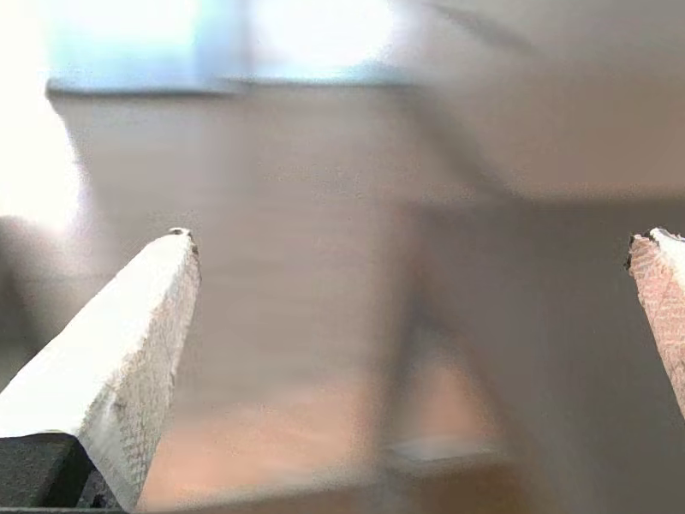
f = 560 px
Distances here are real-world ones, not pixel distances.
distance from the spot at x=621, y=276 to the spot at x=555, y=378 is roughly 0.146 metres
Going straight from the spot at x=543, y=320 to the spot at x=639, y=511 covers 0.149 metres.
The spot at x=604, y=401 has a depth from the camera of 0.326 metres.
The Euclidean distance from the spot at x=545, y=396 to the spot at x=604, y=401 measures 0.035 metres.
